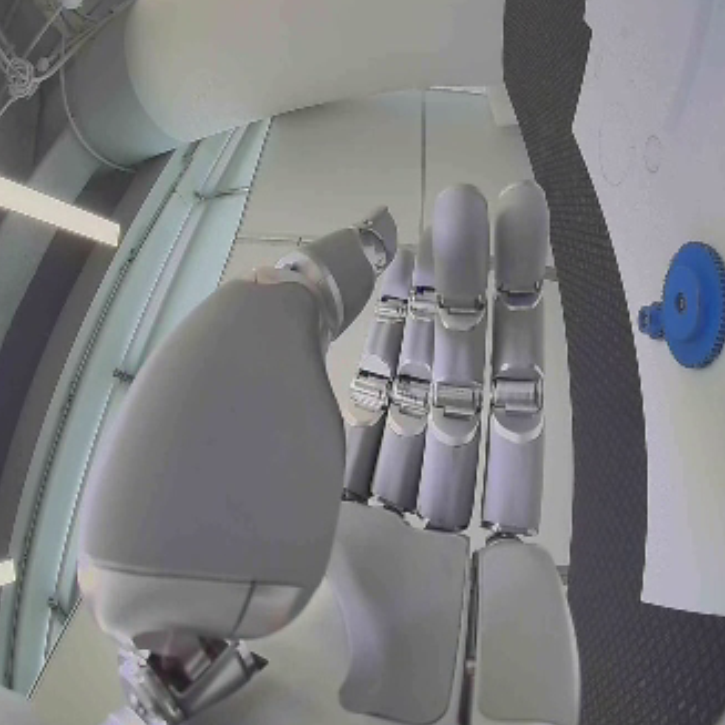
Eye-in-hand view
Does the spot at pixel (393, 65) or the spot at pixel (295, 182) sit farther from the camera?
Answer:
Probably the spot at pixel (295, 182).
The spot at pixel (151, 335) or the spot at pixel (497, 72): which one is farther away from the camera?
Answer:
Looks like the spot at pixel (151, 335).
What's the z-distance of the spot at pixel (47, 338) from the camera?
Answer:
1005 mm.
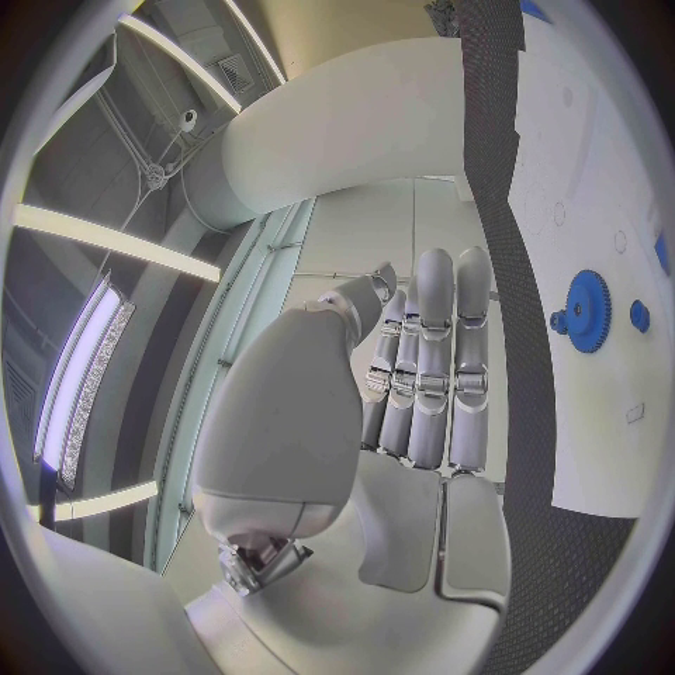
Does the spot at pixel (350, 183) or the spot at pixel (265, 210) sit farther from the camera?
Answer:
Probably the spot at pixel (265, 210).
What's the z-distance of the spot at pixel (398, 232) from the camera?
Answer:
1300 mm.
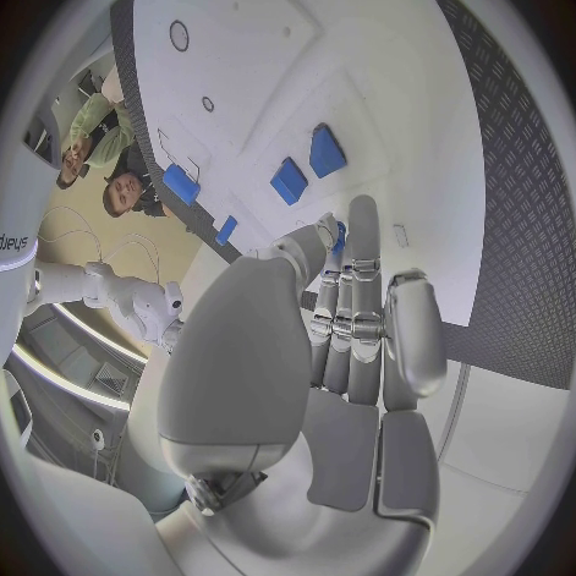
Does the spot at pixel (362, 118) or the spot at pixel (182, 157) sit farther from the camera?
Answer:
Probably the spot at pixel (182, 157).
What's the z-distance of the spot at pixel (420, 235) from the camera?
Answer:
98 mm.
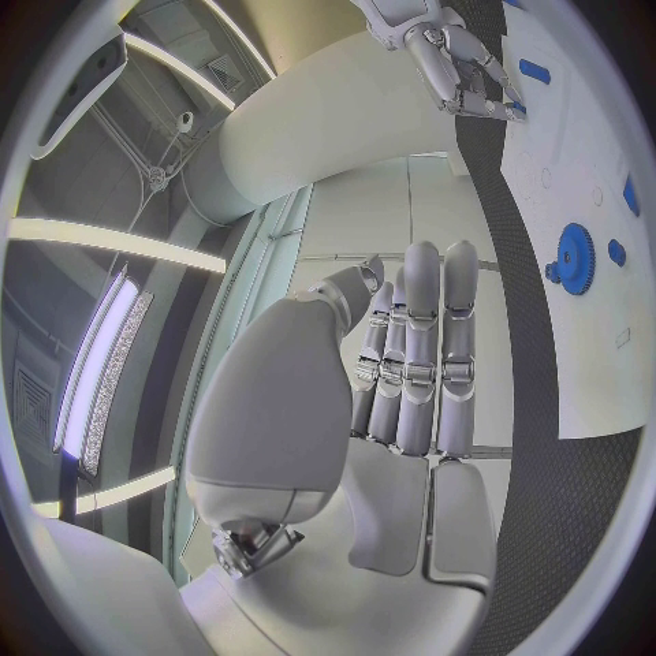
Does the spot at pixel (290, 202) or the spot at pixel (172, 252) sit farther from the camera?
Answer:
Probably the spot at pixel (290, 202).
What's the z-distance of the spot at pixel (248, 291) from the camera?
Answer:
1825 mm.
